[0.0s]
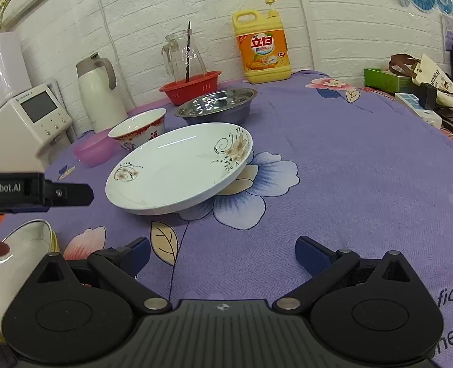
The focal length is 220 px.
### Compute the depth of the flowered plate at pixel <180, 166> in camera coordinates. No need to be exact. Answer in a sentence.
The depth is 11 inches.

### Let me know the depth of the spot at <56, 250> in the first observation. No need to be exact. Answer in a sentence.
The spot at <56, 250> in the first observation sits about 7 inches away.

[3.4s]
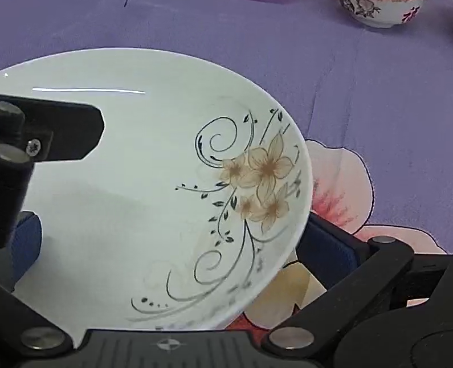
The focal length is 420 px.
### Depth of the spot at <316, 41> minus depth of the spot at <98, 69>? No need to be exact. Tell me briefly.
6 inches more distance.

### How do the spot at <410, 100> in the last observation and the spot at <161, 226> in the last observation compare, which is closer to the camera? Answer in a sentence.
The spot at <161, 226> in the last observation is closer to the camera.

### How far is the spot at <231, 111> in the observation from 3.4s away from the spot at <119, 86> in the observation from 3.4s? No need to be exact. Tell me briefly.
About 2 inches.

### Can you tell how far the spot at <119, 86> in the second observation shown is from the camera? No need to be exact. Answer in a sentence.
The depth is 7 inches.

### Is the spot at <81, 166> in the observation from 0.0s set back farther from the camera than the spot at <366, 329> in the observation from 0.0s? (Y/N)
Y

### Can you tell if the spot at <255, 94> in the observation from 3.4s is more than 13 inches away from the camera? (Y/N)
N

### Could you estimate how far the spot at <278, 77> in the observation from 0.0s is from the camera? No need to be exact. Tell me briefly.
Estimated at 24 inches.

